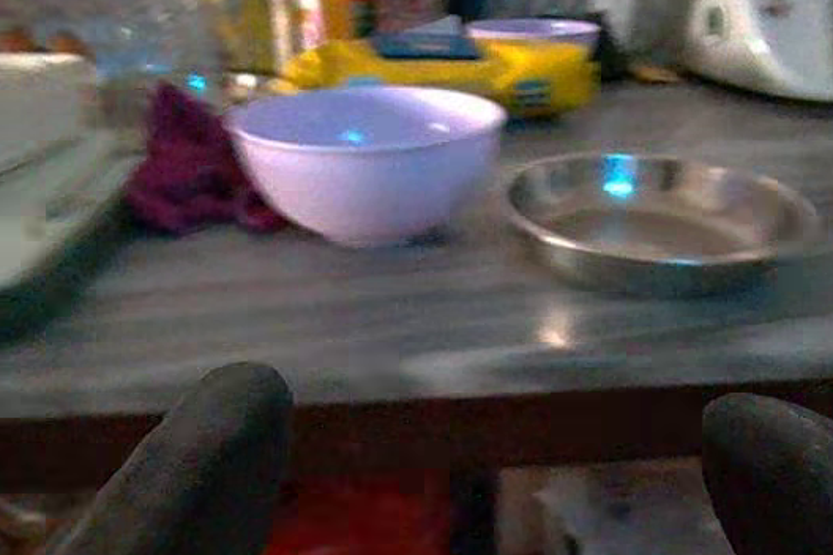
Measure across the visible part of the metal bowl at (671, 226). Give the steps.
True span: about 14.4 cm
Opposite edges: (512, 220), (813, 232)
Span in the image = sqrt((813 - 512)^2 + (232 - 220)^2) = 301 px
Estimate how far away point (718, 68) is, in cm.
68.4
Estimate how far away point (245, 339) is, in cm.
27.7
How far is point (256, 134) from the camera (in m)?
0.352
